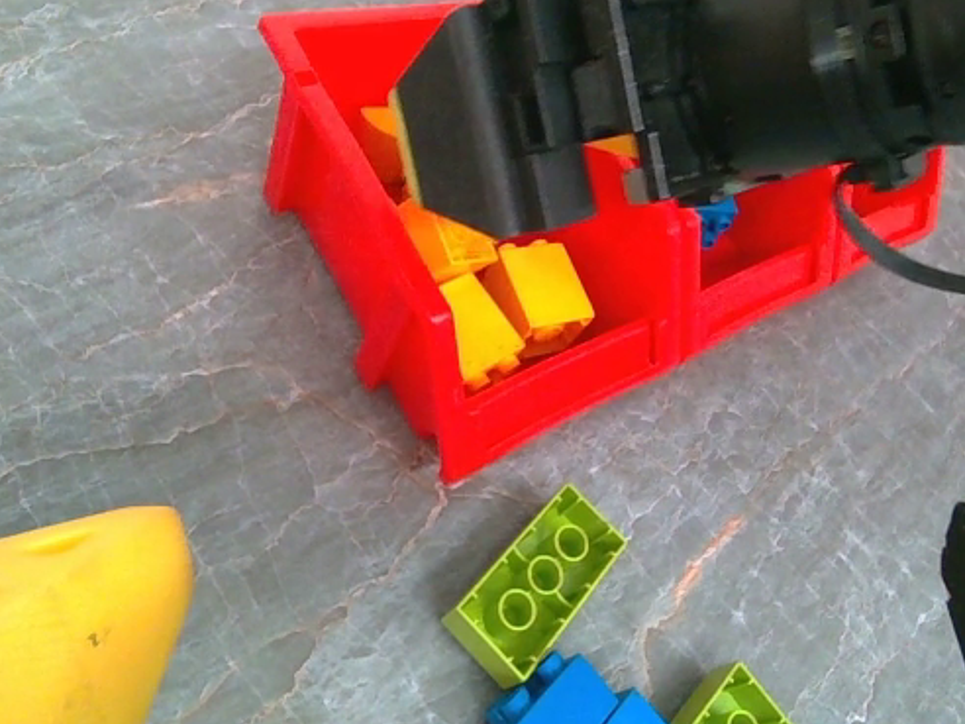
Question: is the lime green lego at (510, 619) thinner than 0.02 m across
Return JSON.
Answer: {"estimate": false}

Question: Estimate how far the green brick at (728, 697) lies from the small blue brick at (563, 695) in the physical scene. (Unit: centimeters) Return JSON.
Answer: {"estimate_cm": 7.3}

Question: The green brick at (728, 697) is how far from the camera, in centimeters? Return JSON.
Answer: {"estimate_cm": 27.3}

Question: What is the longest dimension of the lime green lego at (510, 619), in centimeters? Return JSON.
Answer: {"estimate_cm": 6.6}

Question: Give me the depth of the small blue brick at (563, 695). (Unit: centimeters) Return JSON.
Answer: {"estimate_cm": 23.7}

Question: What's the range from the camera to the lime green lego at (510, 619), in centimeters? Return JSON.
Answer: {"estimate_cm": 26.0}

